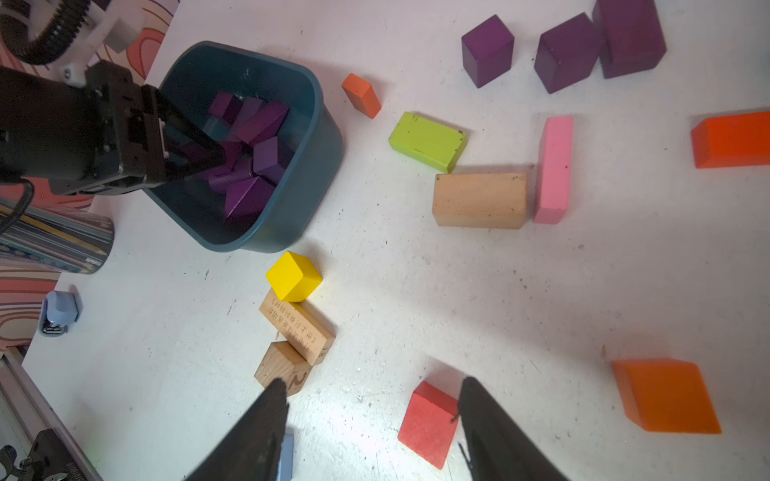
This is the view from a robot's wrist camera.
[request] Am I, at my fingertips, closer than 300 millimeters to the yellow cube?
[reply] Yes.
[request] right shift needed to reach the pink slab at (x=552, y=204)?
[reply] Yes.
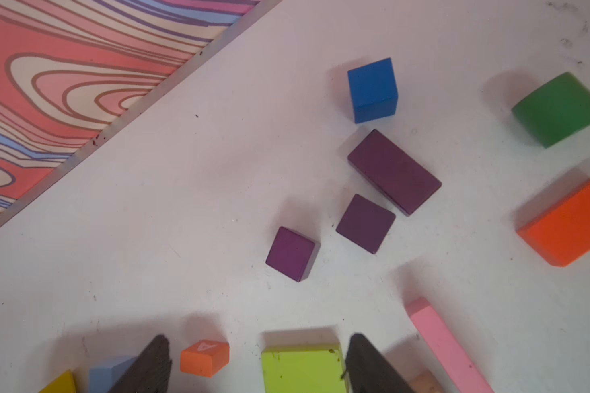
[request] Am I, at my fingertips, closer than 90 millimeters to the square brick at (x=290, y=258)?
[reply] No.
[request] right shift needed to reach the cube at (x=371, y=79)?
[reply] Yes.
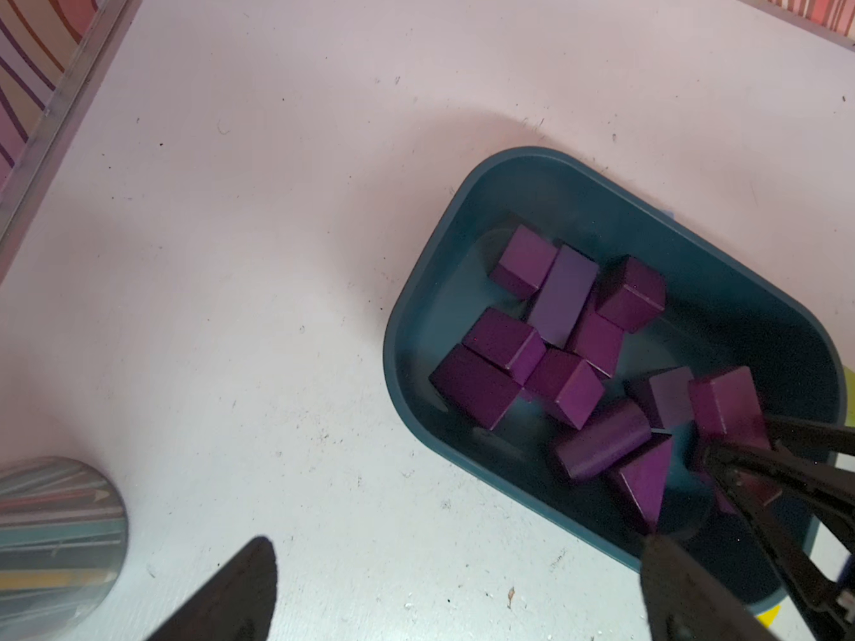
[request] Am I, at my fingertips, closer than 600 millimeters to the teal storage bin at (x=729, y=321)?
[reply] Yes.
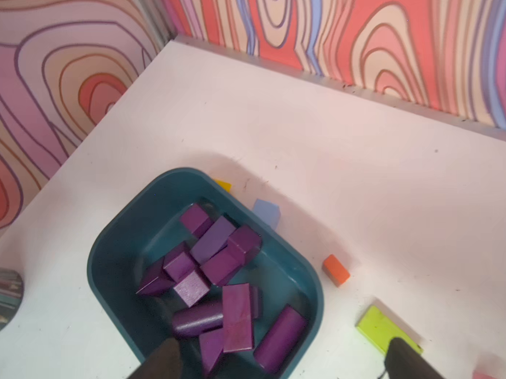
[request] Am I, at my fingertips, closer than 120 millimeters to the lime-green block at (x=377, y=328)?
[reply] No.
